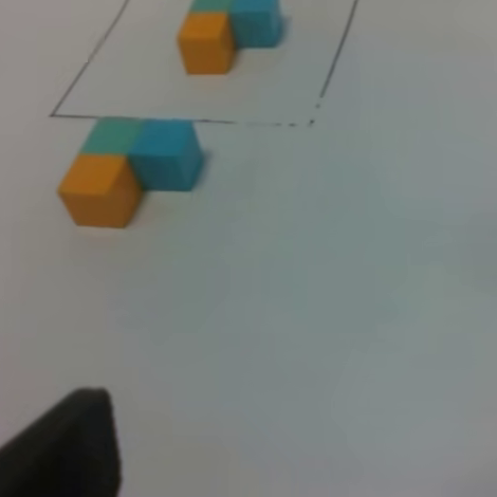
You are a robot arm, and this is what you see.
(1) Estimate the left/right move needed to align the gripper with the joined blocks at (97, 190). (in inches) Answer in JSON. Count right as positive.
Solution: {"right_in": -5.6}
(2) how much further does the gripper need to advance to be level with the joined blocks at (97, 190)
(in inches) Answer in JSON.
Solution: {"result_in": 13.7}
